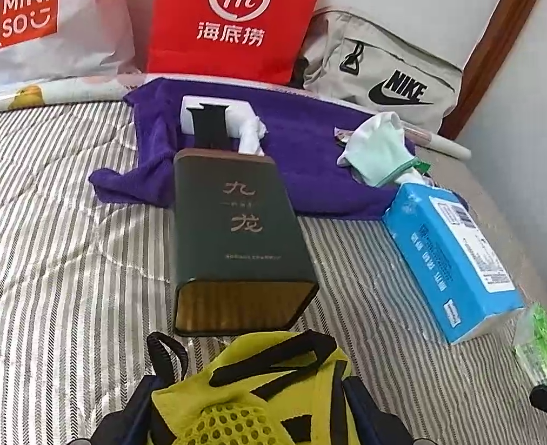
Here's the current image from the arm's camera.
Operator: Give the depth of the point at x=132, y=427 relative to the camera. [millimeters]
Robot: 71 millimeters or so.
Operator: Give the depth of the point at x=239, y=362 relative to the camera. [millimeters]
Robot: 115 millimeters or so.
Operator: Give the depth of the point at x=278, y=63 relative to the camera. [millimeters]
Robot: 491 millimeters or so.
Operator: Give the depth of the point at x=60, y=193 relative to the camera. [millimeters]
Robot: 254 millimeters or so.
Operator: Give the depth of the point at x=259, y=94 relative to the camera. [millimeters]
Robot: 431 millimeters or so.
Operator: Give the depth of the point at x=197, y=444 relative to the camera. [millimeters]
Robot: 67 millimeters or so.
